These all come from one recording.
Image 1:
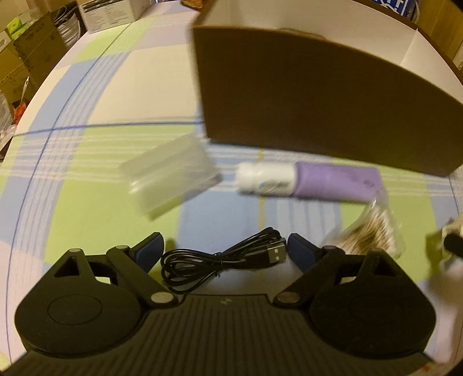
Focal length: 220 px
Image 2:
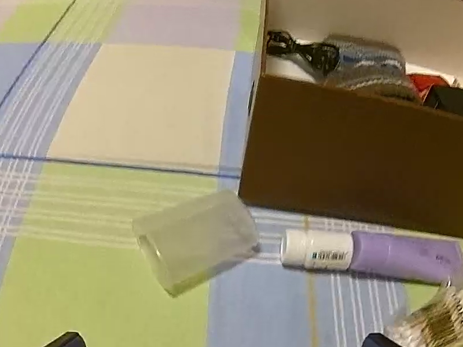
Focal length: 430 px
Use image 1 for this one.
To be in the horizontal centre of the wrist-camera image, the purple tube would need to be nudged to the left.
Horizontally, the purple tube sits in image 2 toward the right.
